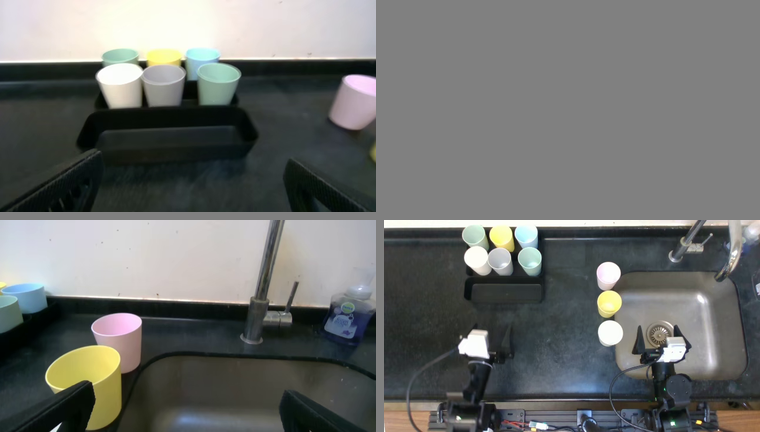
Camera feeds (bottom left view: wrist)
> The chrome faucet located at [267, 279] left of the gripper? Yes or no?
No.
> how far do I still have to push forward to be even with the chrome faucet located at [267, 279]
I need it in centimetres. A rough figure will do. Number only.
29
